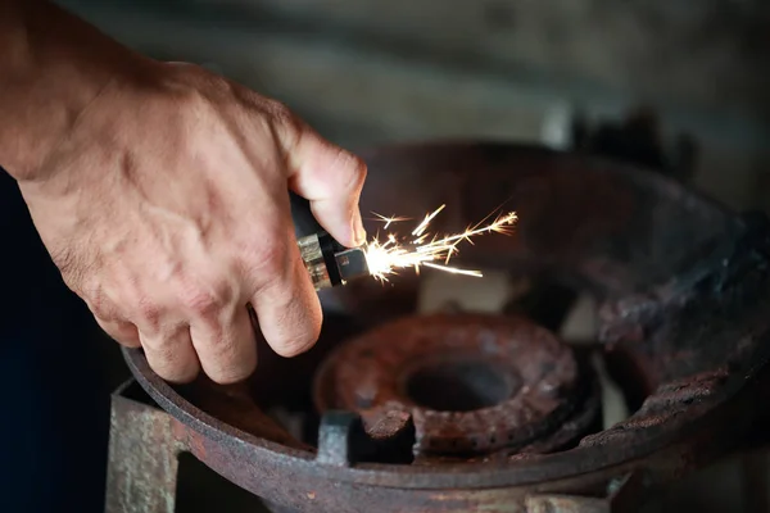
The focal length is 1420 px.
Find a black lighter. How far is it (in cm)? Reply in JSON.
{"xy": [324, 250], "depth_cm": 50.5}
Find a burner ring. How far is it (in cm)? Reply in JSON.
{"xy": [456, 381], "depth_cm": 61.1}
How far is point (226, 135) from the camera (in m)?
0.469
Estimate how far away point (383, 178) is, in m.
0.680
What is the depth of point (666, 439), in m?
0.466
